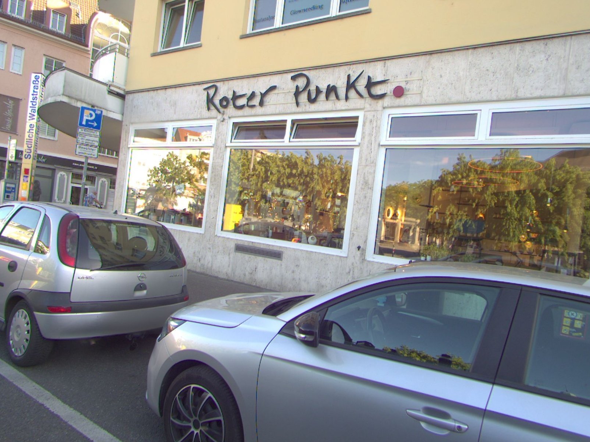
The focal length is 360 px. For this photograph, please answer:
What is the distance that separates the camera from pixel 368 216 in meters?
6.41

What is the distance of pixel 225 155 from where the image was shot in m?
8.32

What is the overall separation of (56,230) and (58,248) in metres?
0.22

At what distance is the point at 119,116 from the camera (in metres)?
10.4

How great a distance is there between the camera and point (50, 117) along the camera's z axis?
37.0ft

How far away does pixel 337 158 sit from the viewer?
12.9 metres

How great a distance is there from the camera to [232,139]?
829 cm

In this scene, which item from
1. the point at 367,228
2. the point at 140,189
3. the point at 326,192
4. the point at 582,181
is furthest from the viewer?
the point at 326,192

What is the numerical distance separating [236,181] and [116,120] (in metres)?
4.45

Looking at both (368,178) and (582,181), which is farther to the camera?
(582,181)

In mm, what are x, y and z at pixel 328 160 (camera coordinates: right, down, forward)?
(1118, -1978, 12321)

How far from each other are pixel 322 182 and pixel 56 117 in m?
8.34

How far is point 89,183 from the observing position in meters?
25.8

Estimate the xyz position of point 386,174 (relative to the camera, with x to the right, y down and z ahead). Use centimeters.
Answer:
(170, -83, 672)

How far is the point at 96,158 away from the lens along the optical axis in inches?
303

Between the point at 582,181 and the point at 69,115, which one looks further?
the point at 69,115

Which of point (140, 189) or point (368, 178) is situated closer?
point (368, 178)

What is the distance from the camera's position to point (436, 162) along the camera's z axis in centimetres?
1147

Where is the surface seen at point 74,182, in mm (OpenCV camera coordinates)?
(-15058, -2532, 25276)

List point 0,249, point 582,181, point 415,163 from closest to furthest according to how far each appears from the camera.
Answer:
point 0,249, point 582,181, point 415,163

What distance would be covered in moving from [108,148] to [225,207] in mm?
10620

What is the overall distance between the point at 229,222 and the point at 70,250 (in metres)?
5.26

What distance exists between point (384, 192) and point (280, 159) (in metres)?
9.26
